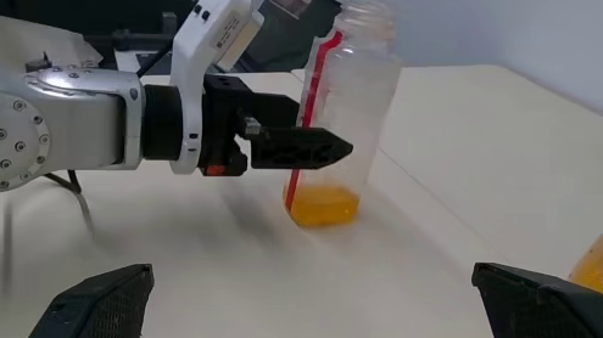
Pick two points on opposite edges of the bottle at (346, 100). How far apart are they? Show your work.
Actual size ≈ 16.2 cm
Edge pixels: (317, 225), (369, 2)
Size in the image = sqrt((369 - 317)^2 + (225 - 2)^2) = 229 px
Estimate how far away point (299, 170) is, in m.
0.346
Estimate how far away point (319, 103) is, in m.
0.315
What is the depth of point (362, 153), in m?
0.346
